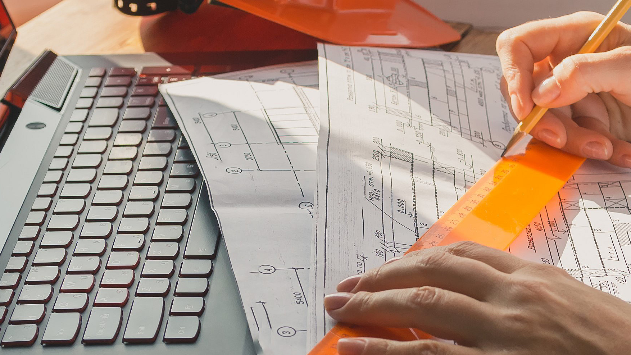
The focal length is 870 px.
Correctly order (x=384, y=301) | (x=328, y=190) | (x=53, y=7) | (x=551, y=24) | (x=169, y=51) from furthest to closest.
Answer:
(x=53, y=7), (x=169, y=51), (x=551, y=24), (x=328, y=190), (x=384, y=301)

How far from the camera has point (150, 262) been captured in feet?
1.75

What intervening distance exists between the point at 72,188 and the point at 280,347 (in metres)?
0.24

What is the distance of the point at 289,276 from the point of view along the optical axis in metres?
0.51

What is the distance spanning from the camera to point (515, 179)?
0.61 meters

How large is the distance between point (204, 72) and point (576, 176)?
1.14 ft

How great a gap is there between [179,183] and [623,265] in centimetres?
30

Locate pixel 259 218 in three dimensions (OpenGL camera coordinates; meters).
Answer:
(-0.04, -0.03, -0.56)

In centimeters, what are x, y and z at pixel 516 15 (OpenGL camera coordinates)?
(25, 20, -109)

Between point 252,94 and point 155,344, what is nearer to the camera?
point 155,344

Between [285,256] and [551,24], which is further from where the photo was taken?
[551,24]

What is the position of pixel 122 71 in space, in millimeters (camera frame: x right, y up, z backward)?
(-172, 95, -802)

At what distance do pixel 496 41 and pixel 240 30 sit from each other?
28 centimetres

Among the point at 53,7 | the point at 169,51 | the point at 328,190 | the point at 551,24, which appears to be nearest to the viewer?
the point at 328,190

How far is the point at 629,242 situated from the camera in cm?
54

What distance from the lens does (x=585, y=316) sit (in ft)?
1.41

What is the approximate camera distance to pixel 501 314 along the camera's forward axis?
1.43 ft

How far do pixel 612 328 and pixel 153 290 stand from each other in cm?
25

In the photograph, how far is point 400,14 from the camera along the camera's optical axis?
0.92 meters

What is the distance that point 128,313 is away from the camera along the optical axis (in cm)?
49

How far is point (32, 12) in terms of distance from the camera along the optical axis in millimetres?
1217

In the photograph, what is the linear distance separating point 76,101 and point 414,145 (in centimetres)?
30

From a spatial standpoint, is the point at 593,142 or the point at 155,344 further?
the point at 593,142
